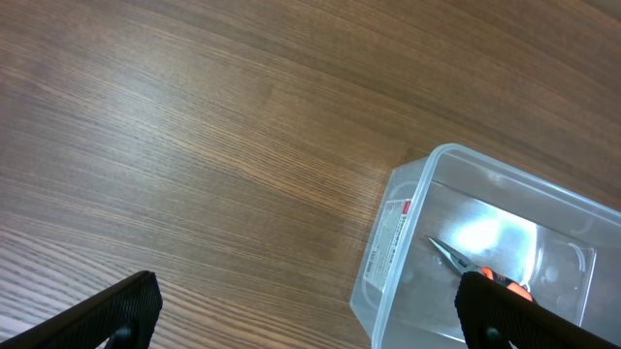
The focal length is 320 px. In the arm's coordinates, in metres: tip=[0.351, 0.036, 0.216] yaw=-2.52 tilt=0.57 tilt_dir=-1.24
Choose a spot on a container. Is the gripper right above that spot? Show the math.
Container: at (531, 231)
Spot straight below the gripper: (269, 227)
Offset right in the image ≈ 0.313 m
Offset up in the image ≈ -0.006 m
Image right, in the arm's axes = (cos(yaw), sin(yaw)) = (cos(-2.52), sin(-2.52)) = (-0.813, -0.582)
Image up, in the arm's axes = (-sin(yaw), cos(yaw)) = (0.582, -0.813)
Move = offset right * image right + offset up * image up = 0.313 * (-0.813, -0.582) + (-0.006) * (0.582, -0.813) = (-0.258, -0.177) m
Target = tip + move = (0.351, 0.036) + (-0.258, -0.177) = (0.093, -0.141) m
Distance to move = sqrt((-0.258)^2 + (-0.177)^2) = 0.313 m
Lined up (within 0.02 m)? 0.313 >= 0.02, so no
